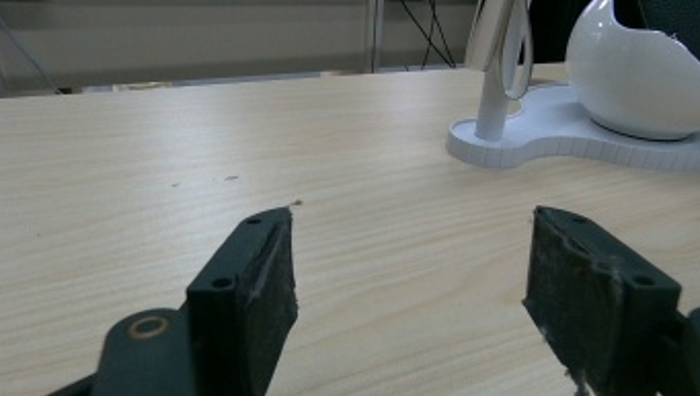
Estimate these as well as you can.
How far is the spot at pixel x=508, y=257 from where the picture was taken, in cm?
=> ~21.8 cm.
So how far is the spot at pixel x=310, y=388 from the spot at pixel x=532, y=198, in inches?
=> ~7.3 in.
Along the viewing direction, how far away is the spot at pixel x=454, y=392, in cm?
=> ~15.1 cm.
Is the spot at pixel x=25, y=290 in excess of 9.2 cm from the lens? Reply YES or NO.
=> YES.
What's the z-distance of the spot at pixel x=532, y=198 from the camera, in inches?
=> ~10.6 in.
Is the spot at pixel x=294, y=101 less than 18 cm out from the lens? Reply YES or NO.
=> NO.
